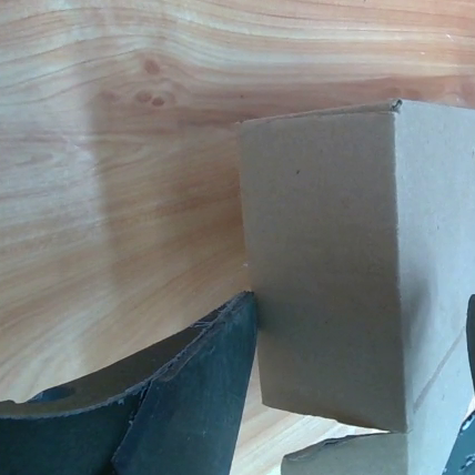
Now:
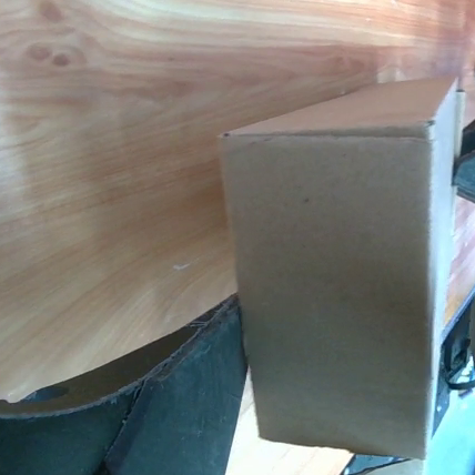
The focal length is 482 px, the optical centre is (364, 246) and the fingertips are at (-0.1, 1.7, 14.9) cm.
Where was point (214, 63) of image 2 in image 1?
[278, 98]
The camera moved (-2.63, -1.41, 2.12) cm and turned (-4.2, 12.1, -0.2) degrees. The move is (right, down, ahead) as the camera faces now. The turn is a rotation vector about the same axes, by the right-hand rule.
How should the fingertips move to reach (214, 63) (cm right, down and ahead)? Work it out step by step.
Same point in image 1: (278, 98)
Lens distortion: small
Corrected for the turn = (278, 98) rotated by (4.2, -12.1, 0.2) degrees = (164, 47)
Parallax in x = 164 - 214 = -50 px
Pixels from centre = 164 - 364 = -200 px
Depth = (focal length × move right - pixels from centre × move ahead) / parallax = (482 × (-2.63) - (-200) × 2.12) / (-50) = (-1267.66 - (-424)) / (-50) = -843.66 / (-50) = 16.9 cm
Right of the camera = (x - centre x) × depth / focal length = (214 - 364) × 16.9 / 482 = -5.3 cm
Down from the camera = (y - centre y) × depth / focal length = (63 - 246) × 16.9 / 482 = -6.4 cm
From the fingertips = (right, down, depth) - fingertips = (-5.3, -6.4, 16.9) - (-0.1, 1.7, 14.9) = (-5.2, -8.1, 2.0) cm
Between the fingers? no
